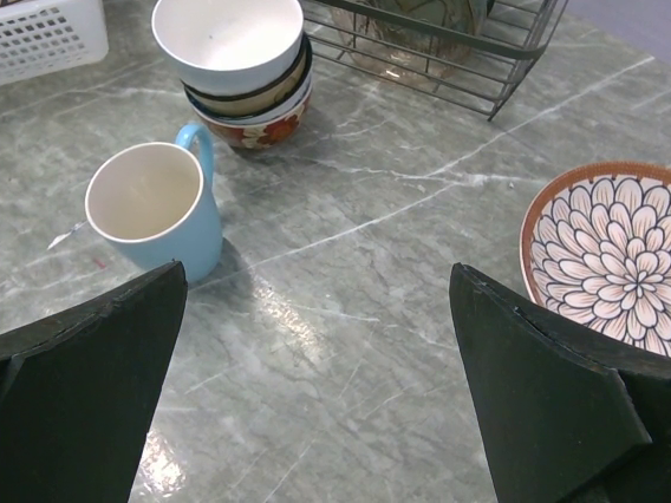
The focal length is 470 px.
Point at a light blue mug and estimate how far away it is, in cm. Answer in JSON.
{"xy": [150, 201], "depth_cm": 36.5}
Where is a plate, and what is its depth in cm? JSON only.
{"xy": [610, 248], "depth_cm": 39.0}
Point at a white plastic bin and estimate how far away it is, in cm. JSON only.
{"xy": [30, 39], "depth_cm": 46.2}
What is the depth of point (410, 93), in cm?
49.5
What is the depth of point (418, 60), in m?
0.477
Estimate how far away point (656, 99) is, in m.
0.482
